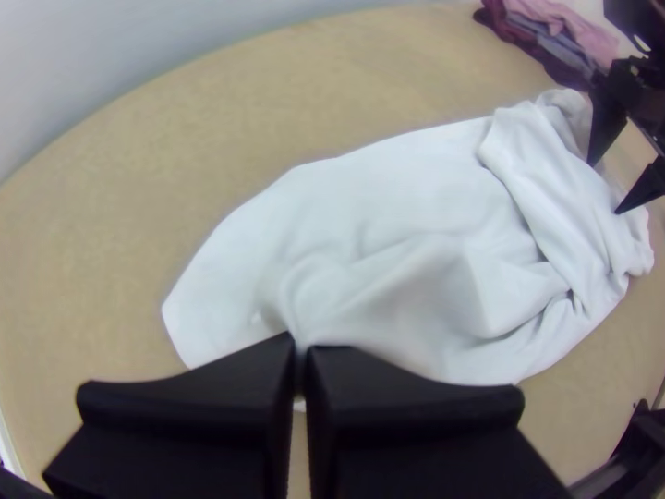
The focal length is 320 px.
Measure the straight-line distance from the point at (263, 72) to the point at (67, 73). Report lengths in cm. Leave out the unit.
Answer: 28.9
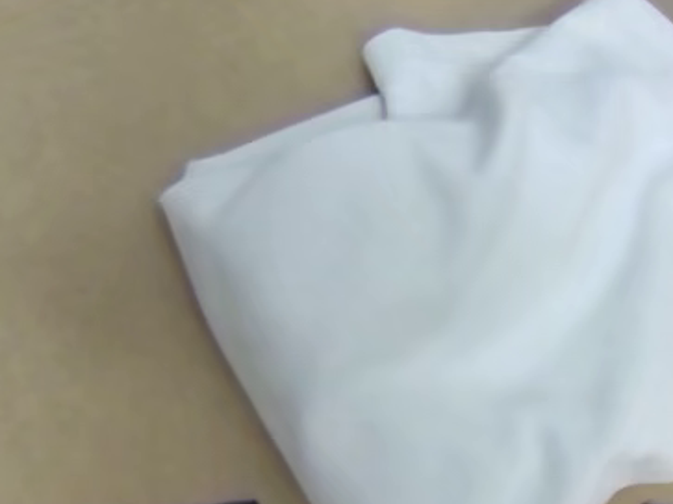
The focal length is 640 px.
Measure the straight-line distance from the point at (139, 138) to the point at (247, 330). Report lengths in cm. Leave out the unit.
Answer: 9.4
